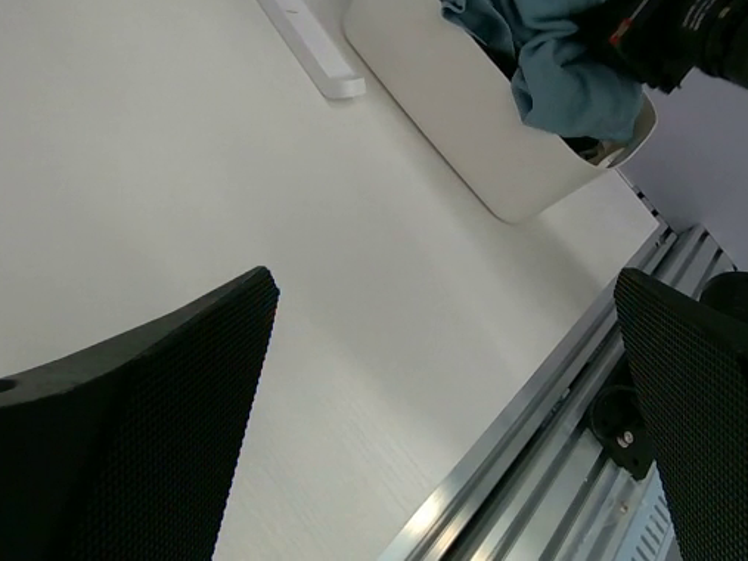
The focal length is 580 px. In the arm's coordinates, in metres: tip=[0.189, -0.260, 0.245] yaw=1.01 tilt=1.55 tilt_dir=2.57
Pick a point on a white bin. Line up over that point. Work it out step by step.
White bin: pixel (443, 80)
Spot straight below the gripper: (207, 481)
Error right in the picture: about 0.093 m
Error up in the picture: about 0.320 m
Picture right, in the arm's axes = (cos(yaw), sin(yaw)) = (cos(1.01), sin(1.01)) = (0.532, 0.847)
Picture up, in the arm's axes = (-sin(yaw), cos(yaw)) = (-0.847, 0.532)
Move = error right * picture right + error up * picture up = 0.093 * (0.532, 0.847) + 0.320 * (-0.847, 0.532) = (-0.222, 0.249) m
New position = tip + move = (0.189, -0.260) + (-0.222, 0.249) = (-0.033, -0.011) m
Length of the move = sqrt((-0.222)^2 + 0.249^2) = 0.334 m
Lined up before moving (within 0.02 m)? 0.334 >= 0.02, so no
